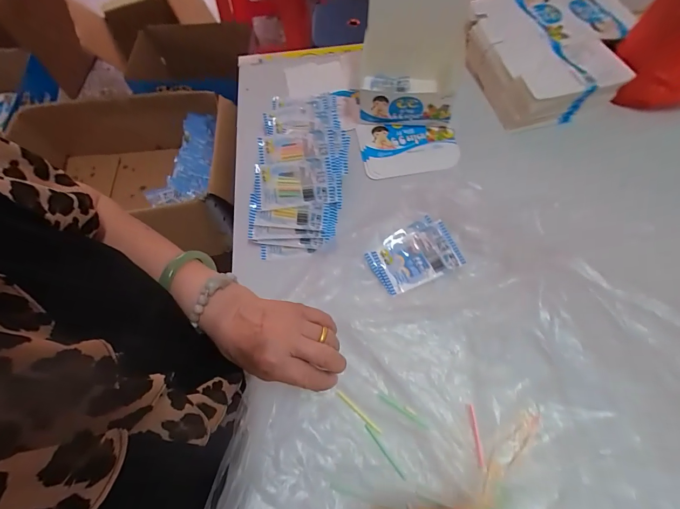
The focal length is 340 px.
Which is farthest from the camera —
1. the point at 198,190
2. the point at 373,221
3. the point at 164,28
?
the point at 164,28

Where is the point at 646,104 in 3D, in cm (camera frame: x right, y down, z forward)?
(47.0, -22.9, 52.3)

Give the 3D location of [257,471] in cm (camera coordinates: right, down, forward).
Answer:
(-8.5, 22.5, 35.3)

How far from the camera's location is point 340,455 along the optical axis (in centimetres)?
36.4

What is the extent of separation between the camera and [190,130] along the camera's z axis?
0.778 meters

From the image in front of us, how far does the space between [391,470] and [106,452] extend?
275mm

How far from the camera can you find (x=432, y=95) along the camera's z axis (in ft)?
1.571

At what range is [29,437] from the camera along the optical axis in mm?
175

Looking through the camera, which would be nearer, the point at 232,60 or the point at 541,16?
the point at 541,16

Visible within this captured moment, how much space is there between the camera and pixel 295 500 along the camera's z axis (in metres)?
0.346

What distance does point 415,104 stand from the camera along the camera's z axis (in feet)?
1.635

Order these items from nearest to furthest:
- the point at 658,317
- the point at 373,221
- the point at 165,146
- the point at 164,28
1. the point at 658,317
2. the point at 373,221
3. the point at 165,146
4. the point at 164,28

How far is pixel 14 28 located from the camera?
126.8 cm

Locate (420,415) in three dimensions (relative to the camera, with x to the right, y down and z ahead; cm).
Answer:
(8.8, 17.7, 37.4)

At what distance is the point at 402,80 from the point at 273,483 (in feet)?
1.981

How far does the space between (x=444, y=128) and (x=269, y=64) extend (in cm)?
34.9

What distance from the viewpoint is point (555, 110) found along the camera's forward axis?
1.660ft

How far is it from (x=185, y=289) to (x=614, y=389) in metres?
0.452

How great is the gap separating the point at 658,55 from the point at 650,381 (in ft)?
1.534

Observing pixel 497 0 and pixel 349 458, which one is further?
pixel 497 0

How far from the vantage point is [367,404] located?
0.384m

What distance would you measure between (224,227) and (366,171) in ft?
1.159

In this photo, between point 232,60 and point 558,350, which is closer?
point 558,350
